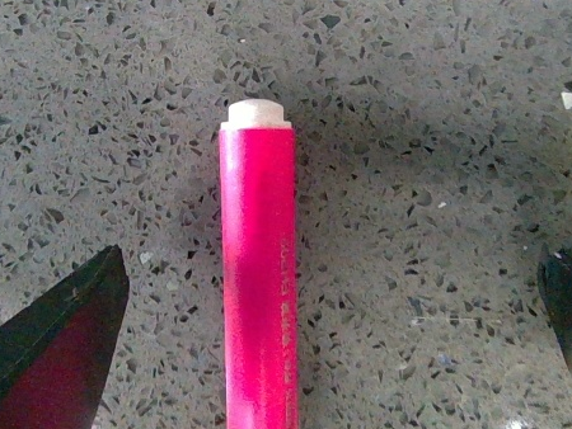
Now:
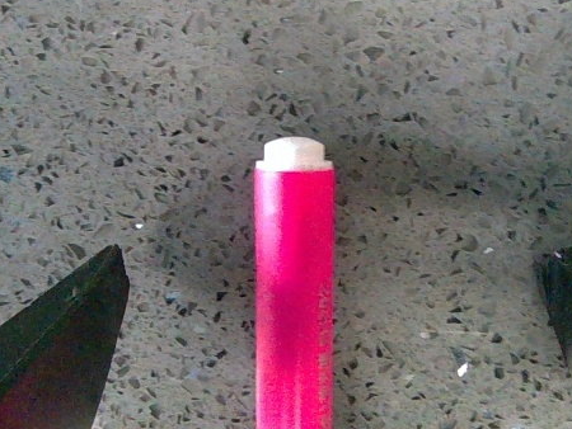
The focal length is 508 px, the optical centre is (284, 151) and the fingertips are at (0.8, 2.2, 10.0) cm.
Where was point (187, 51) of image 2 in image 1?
[156, 23]
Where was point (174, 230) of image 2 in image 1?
[146, 193]
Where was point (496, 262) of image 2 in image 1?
[449, 215]
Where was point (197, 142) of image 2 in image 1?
[167, 109]
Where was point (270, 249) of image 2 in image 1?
[233, 205]
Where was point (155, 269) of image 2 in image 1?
[129, 230]
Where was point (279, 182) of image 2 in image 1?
[239, 139]
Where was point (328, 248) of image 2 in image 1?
[287, 202]
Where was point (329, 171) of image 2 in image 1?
[288, 130]
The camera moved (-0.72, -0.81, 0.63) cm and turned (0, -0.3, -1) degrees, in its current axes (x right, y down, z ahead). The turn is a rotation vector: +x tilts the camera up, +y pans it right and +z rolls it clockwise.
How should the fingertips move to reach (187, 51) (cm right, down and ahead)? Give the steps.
Match in image 1: (156, 23)
Lens distortion: small
With the camera's turn undone = (156, 23) rotated by (0, 0.3, 1) degrees = (161, 21)
Shift in y = 21 − 51 = -30 px
Pixels from centre = 21 − 151 = -130 px
Depth = (focal length × move down − pixels from centre × move ahead) / shift = (508 × (-0.81) − (-130) × 0.63) / (-30) = (-411.48 − (-81.9)) / (-30) = -329.58 / (-30) = 11.0 cm
Right of the camera = (x − centre x) × depth / focal length = (187 − 284) × 11.0 / 508 = -2.1 cm
Down from the camera = (y − centre y) × depth / focal length = (51 − 151) × 11.0 / 508 = -2.2 cm
From the fingertips = (right, down, depth) − fingertips = (-2.1, -2.2, 11.0) − (0.8, 2.2, 10.0) = (-2.9, -4.4, 1.0) cm
Between the fingers? no
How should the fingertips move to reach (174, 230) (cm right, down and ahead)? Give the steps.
Match in image 1: (146, 193)
Lens distortion: small
With the camera's turn undone = (146, 193) rotated by (0, 0.3, 1) degrees = (148, 191)
Shift in y = 191 − 230 = -39 px
Pixels from centre = 191 − 151 = 40 px
Depth = (focal length × move down − pixels from centre × move ahead) / shift = (508 × (-0.81) − 40 × 0.63) / (-39) = (-411.48 − 25.2) / (-39) = -436.68 / (-39) = 11.2 cm
Right of the camera = (x − centre x) × depth / focal length = (174 − 284) × 11.2 / 508 = -2.4 cm
Down from the camera = (y − centre y) × depth / focal length = (230 − 151) × 11.2 / 508 = 1.7 cm
From the fingertips = (right, down, depth) − fingertips = (-2.4, 1.7, 11.2) − (0.8, 2.2, 10.0) = (-3.2, -0.5, 1.2) cm
Between the fingers? maybe
